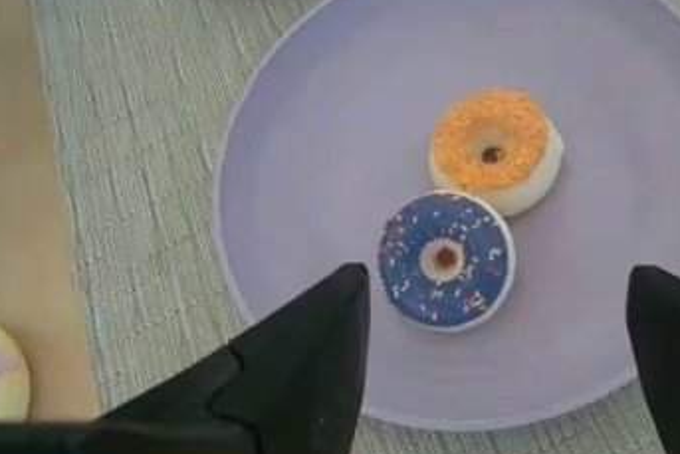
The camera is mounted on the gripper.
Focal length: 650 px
Q1. Of the two sideways gaps around the orange mini located at 492,147, is the gap to the left border the larger one?
A1. yes

Q2. When handing tools across in bottom-to-top image order, which of the purple mini located at 445,260 or the orange mini located at 492,147 passes over last?
A2. the orange mini

